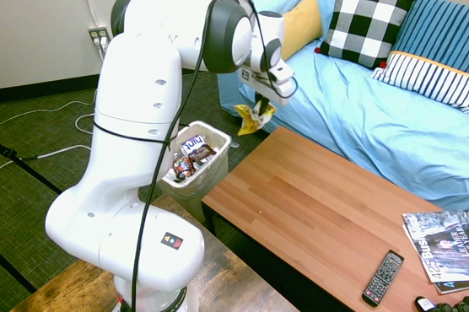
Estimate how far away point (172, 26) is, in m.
0.46
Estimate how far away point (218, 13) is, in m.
0.46
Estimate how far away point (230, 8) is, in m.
0.46
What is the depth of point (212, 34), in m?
0.46
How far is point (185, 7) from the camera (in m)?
0.46
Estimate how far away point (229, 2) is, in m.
0.48
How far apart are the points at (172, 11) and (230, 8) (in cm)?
8.2
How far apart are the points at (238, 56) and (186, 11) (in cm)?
9.3
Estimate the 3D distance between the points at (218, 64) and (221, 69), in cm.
1.2
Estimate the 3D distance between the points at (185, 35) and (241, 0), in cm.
16.7
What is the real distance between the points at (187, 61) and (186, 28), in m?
0.05
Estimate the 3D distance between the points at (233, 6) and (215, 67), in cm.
9.0
